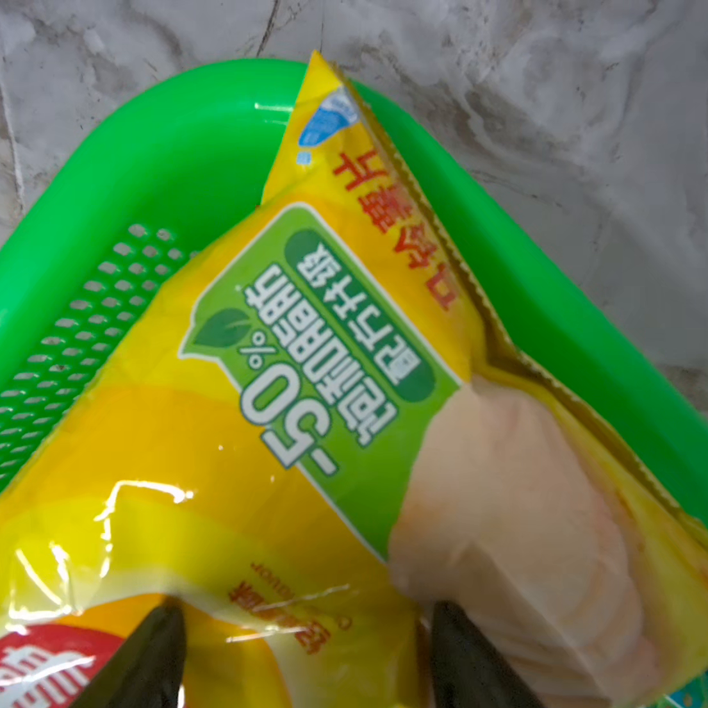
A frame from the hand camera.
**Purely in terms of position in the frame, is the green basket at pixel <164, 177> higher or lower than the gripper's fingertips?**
higher

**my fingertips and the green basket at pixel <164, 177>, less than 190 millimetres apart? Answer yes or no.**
yes

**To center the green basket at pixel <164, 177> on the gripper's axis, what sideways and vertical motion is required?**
left 42 millimetres; up 82 millimetres

